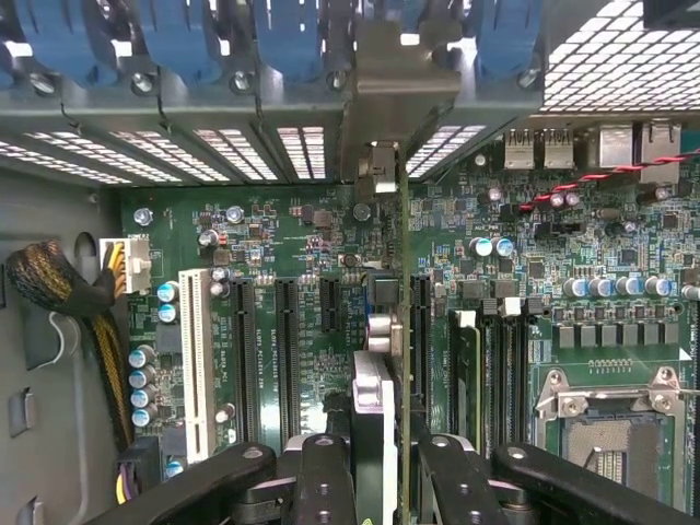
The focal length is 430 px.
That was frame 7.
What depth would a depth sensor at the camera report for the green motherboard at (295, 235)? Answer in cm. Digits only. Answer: 20.0
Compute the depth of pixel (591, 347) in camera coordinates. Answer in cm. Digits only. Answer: 20.8
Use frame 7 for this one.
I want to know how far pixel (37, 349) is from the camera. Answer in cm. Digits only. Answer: 14.8
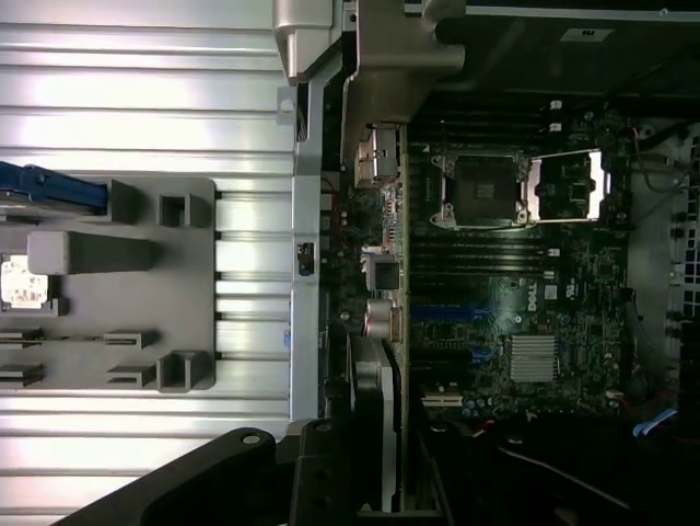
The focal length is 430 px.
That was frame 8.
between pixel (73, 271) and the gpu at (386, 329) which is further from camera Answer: pixel (73, 271)
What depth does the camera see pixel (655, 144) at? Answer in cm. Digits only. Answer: 42.5
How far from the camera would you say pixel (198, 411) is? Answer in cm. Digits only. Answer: 42.9
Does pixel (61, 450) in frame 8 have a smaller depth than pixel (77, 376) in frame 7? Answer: no
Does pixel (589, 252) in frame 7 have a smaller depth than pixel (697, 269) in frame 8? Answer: yes
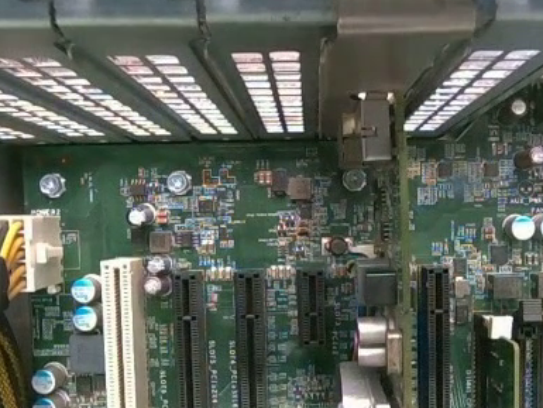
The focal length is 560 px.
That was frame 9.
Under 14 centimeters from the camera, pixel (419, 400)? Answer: no
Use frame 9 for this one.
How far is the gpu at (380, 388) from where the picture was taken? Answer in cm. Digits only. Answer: 13.2
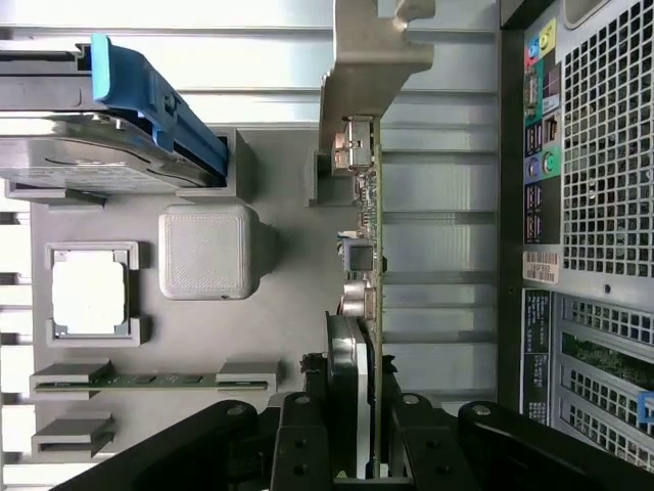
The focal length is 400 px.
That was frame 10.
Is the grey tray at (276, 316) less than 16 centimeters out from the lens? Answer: no
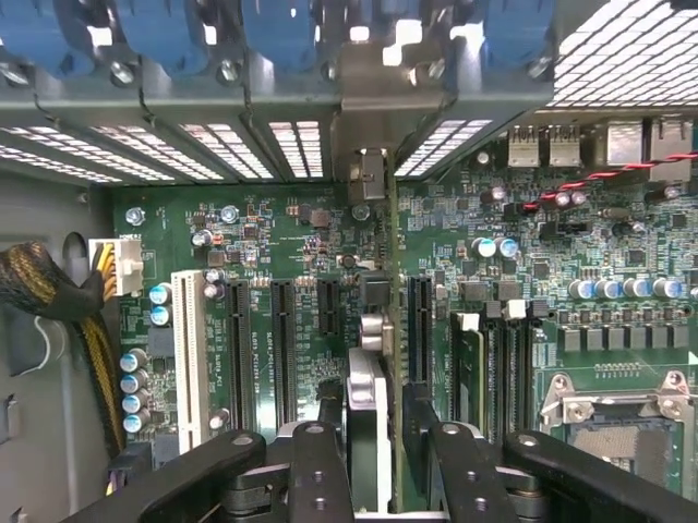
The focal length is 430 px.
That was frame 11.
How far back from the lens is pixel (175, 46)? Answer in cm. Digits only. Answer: 7.3
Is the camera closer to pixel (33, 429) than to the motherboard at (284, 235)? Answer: yes
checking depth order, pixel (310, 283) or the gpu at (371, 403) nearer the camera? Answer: gpu at (371, 403)
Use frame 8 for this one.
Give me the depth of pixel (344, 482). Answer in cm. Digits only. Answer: 8.1
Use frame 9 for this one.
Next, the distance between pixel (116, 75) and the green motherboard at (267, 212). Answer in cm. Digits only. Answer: 8.8
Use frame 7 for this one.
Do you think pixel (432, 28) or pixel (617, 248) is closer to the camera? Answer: pixel (432, 28)
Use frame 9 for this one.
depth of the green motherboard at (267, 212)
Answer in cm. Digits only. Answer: 18.9
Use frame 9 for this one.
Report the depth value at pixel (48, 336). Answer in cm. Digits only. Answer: 19.2
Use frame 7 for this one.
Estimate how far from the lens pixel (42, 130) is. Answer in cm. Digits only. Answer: 10.0
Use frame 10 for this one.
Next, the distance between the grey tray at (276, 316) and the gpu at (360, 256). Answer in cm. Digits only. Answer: 13.1
